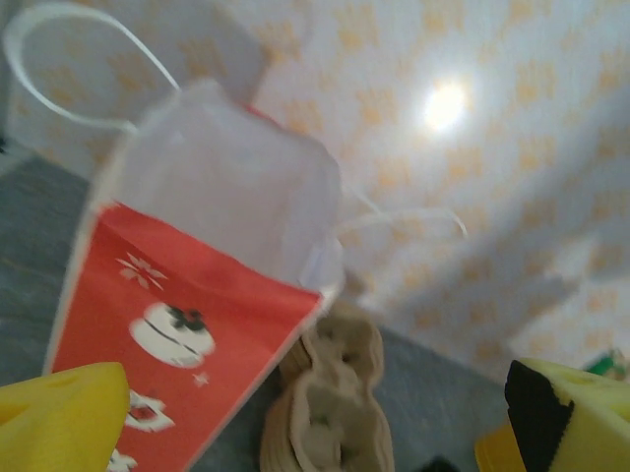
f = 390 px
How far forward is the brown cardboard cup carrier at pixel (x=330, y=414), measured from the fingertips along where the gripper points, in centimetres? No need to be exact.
20cm
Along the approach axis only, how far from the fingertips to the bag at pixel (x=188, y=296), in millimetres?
82mm
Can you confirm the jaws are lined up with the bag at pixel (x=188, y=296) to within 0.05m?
no
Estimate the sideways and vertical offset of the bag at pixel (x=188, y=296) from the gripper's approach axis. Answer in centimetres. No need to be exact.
left: 6cm and down: 3cm
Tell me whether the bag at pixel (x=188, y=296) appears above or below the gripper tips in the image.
above
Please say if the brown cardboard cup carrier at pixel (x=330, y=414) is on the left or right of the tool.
right
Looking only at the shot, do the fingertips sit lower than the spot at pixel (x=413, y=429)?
no
